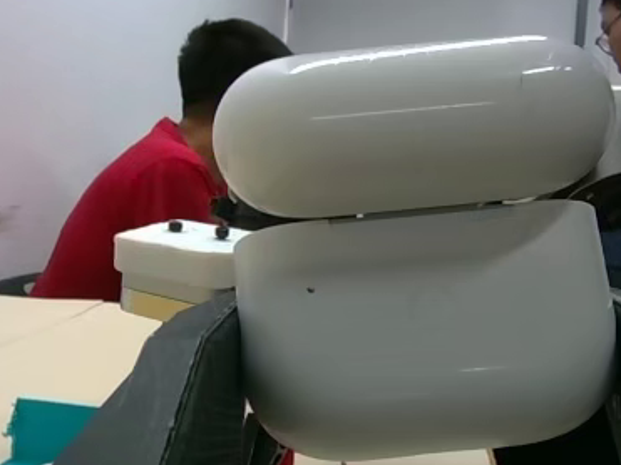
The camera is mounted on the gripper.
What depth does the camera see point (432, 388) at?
about 8.4 cm
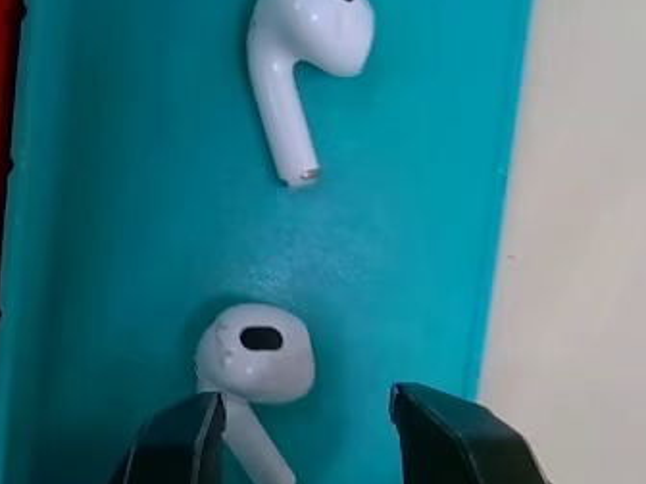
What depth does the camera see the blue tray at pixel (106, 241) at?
about 11.3 cm
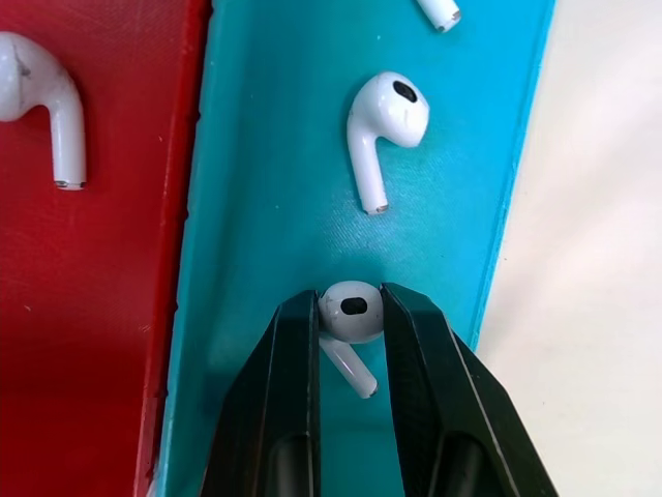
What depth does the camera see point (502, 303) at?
about 12.4 cm
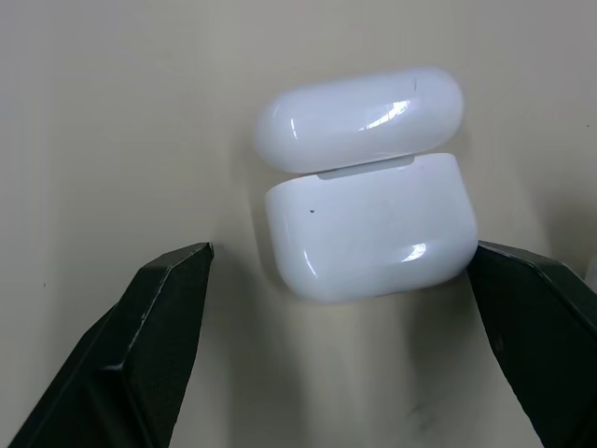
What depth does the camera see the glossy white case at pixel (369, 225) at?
about 8.3 cm
